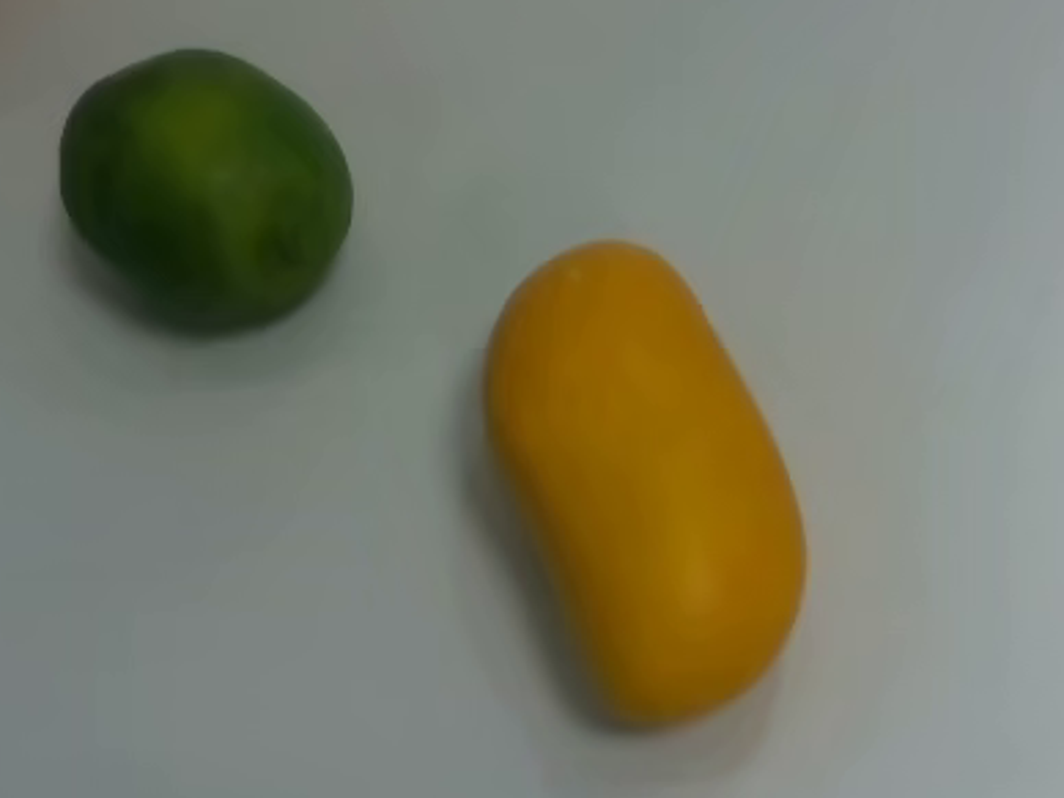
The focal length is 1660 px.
- How wide do my fingers need to spread to hold the fruit at [204, 187]?
(A) 35 millimeters
(B) 23 millimeters
(C) 84 millimeters
(D) 54 millimeters
- (D)
- What's the grasp width for the mango at [643, 478]?
(A) 49 millimeters
(B) 25 millimeters
- (A)
- How far off is the fruit at [204, 187] from whoever took this picture?
(A) 474 millimeters
(B) 197 millimeters
(C) 735 millimeters
(D) 306 millimeters
- (D)
